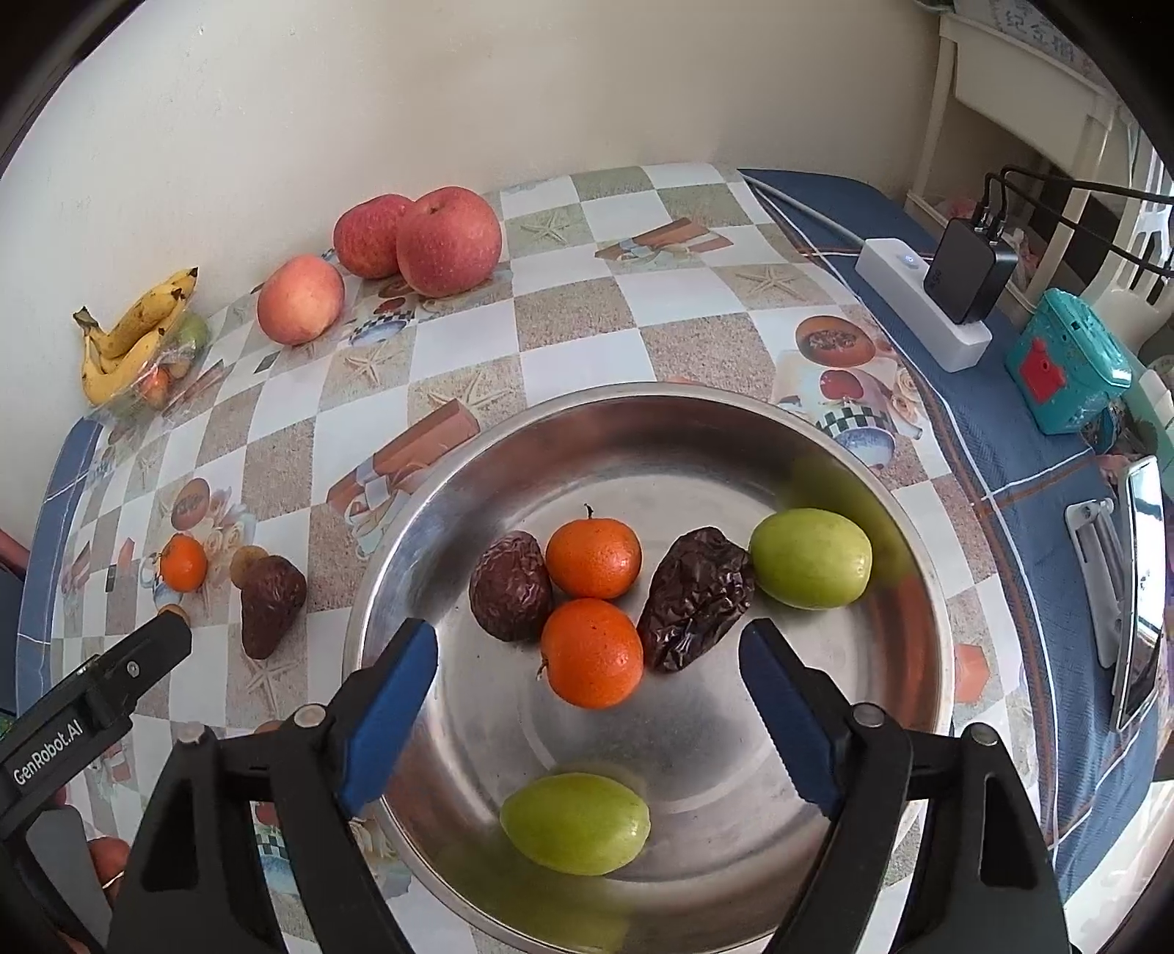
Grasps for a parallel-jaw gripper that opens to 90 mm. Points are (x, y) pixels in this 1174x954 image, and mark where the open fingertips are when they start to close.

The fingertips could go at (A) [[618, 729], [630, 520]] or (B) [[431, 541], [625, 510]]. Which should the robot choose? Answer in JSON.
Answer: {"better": "A", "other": "slips"}

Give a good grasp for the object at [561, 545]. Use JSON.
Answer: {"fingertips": [[458, 617], [670, 638]]}

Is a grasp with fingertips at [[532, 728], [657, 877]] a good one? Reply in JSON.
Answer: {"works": true}

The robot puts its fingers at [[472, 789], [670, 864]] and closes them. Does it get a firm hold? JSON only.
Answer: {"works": true}

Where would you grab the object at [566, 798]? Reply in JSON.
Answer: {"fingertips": [[572, 886], [577, 742]]}

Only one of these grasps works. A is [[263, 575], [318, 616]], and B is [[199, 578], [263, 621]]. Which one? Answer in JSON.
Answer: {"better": "A", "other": "finger_hits_object"}

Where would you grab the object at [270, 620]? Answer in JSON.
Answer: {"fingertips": [[230, 627], [346, 572]]}

